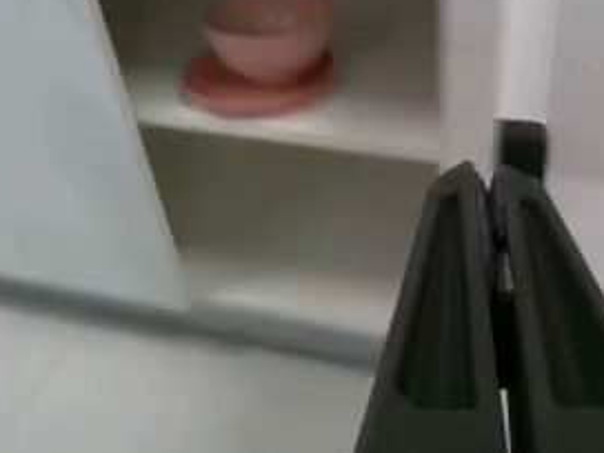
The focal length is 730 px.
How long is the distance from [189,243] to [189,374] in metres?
0.182

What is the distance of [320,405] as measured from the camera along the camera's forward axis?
986mm

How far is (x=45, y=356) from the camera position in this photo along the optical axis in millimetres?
1135

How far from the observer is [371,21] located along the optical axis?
925 millimetres

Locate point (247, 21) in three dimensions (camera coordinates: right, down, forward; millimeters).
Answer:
(-58, -240, 880)

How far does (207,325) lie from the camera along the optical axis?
1.095 m

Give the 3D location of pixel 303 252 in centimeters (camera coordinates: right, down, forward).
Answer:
(0.8, 3.7, 103.2)

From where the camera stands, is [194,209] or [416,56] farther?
[194,209]

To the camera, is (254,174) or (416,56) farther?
(254,174)

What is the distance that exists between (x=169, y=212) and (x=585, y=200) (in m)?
0.674

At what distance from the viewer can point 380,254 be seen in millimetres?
998

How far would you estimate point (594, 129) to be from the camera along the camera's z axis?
49.02 inches

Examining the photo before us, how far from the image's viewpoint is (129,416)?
103.4 centimetres

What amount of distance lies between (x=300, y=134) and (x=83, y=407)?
529 mm

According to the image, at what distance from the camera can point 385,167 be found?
110.7 centimetres

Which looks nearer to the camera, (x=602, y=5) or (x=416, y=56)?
(x=416, y=56)

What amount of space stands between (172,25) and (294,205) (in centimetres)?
29.8

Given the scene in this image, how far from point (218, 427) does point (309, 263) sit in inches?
9.53

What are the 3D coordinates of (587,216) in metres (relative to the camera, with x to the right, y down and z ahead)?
(0.476, -0.014, 1.161)

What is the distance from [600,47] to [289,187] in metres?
0.559

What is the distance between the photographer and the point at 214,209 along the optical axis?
1.124 metres
